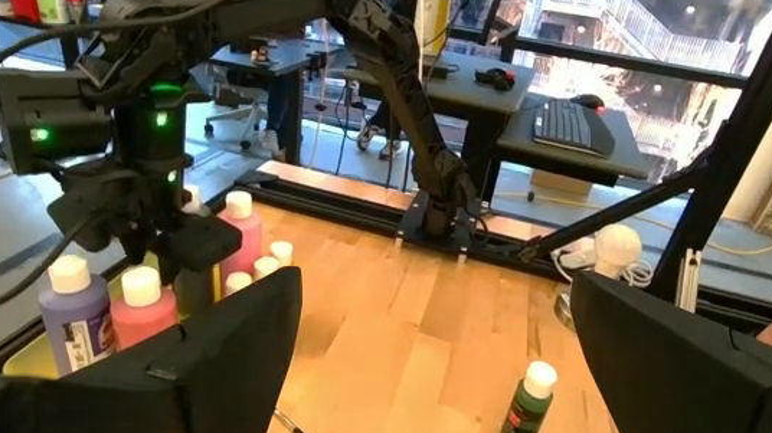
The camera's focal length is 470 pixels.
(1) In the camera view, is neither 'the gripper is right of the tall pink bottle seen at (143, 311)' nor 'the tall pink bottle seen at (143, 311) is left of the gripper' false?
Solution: Yes
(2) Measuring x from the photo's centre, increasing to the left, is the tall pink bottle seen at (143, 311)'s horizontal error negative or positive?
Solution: Positive
